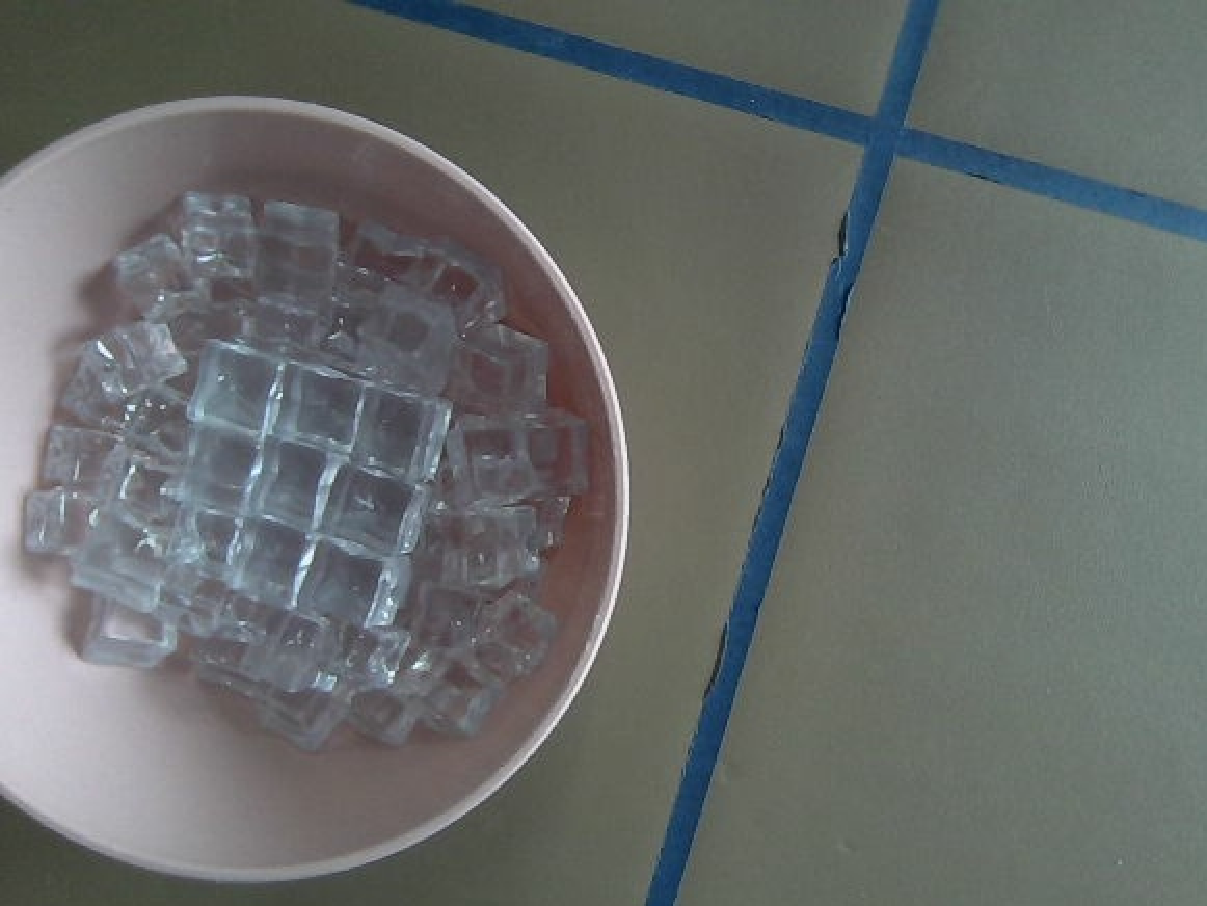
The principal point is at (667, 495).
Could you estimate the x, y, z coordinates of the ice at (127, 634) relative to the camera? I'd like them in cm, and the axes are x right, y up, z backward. -16.7, -4.3, -29.7
